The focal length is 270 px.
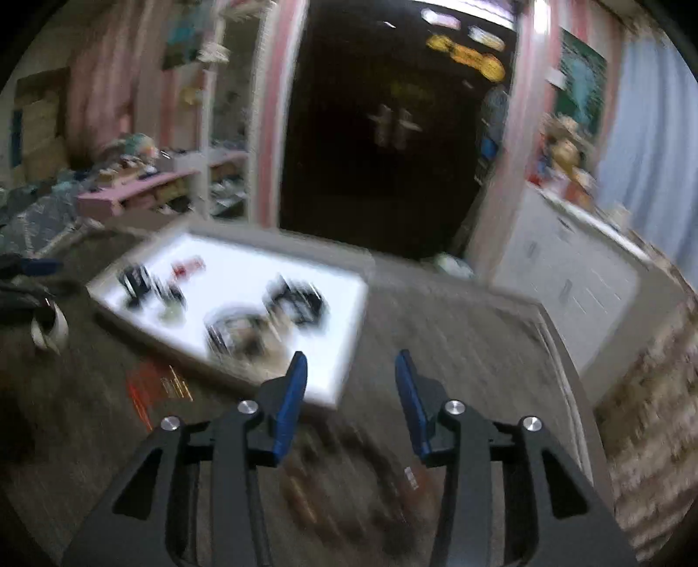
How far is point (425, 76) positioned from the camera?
1254mm

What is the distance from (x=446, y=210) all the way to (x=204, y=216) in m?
1.674

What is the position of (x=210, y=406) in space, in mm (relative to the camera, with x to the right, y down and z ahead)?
(-122, 105, 196)

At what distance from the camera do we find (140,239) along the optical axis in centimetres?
38.6

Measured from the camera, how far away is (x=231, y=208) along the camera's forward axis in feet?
6.729

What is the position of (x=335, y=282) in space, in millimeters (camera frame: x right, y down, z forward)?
(-19, -5, 377)

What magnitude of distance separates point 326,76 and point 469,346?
180.9 cm

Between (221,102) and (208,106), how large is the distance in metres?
0.151

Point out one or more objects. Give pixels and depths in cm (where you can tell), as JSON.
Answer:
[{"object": "tray", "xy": [244, 271], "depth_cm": 36.4}, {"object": "blurred brown bracelet", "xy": [349, 480]}]

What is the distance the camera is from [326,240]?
200.3 cm

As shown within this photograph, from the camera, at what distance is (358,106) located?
4.731 ft

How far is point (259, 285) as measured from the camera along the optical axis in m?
0.342

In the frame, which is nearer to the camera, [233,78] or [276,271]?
[276,271]

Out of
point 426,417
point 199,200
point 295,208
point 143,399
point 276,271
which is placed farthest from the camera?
point 295,208

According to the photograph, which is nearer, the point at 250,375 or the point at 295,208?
the point at 250,375

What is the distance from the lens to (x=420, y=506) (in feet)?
0.497

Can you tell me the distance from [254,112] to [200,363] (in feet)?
5.073

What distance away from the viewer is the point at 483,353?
1.004 ft
